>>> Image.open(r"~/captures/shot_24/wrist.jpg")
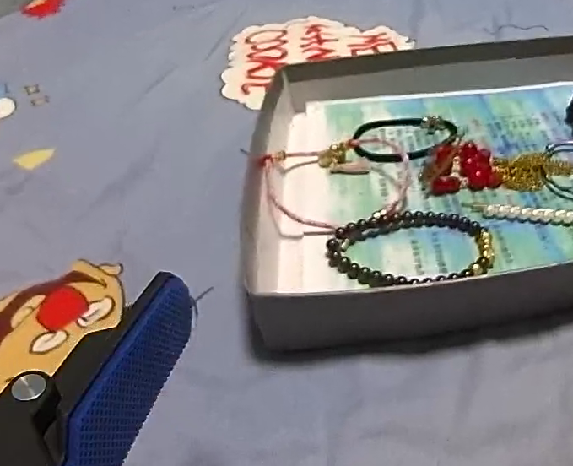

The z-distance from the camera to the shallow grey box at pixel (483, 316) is 0.184 m.
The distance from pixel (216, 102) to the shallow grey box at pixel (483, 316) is 0.244 m.
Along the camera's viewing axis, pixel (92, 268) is 0.250 m out.
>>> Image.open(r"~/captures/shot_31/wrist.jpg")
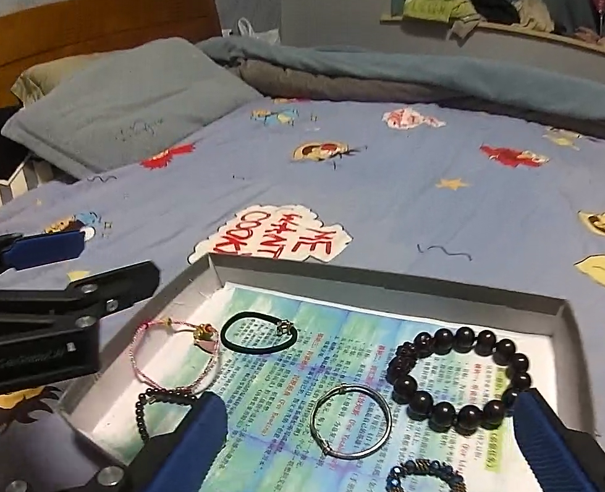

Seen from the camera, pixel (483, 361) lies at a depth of 0.217 m.
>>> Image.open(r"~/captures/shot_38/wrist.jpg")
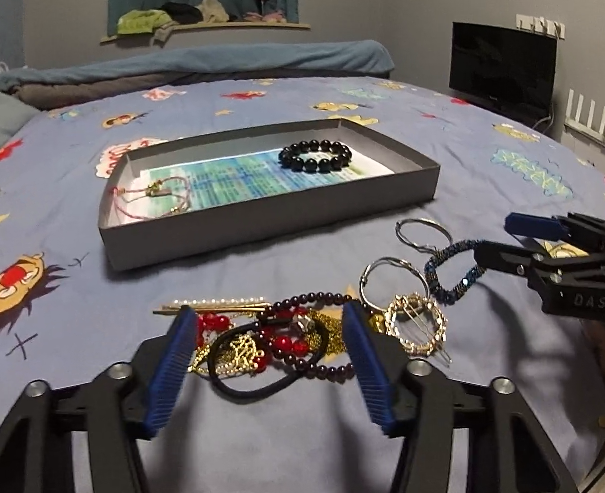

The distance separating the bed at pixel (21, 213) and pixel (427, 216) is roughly 0.428 m.
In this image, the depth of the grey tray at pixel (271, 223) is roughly 0.214 m.
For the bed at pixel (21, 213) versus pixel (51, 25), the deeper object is pixel (51, 25).
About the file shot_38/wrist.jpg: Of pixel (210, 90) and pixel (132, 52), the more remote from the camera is pixel (132, 52).
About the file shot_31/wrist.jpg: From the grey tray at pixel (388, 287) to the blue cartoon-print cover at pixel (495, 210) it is 0.234 m.
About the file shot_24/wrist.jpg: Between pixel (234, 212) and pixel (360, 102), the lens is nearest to pixel (234, 212).
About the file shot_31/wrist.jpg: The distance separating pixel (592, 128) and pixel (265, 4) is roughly 1.913 m.
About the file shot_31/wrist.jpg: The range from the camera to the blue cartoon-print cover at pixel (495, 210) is 0.412 m.
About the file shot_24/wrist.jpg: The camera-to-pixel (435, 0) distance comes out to 0.456 m.
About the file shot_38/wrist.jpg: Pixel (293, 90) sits 0.822 m from the camera.
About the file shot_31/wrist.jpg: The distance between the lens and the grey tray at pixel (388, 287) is 0.265 m.
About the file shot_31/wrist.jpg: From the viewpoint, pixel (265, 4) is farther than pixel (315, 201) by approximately 1.475 m.
